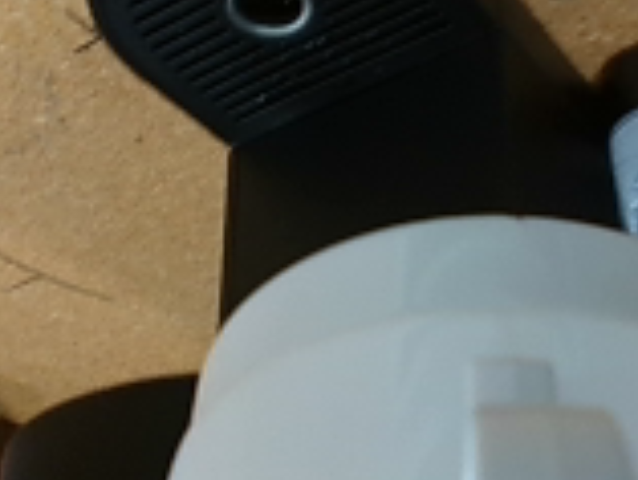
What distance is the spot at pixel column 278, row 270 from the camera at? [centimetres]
Somewhere near 42.5cm.

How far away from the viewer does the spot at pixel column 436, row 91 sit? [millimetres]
The spot at pixel column 436, row 91 sits about 420mm away.

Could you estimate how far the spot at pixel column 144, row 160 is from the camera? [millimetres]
Maybe 533mm.

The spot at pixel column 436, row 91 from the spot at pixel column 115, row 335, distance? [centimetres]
29.7cm

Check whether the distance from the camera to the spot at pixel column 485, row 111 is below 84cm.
Yes

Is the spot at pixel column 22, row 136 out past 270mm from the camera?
Yes

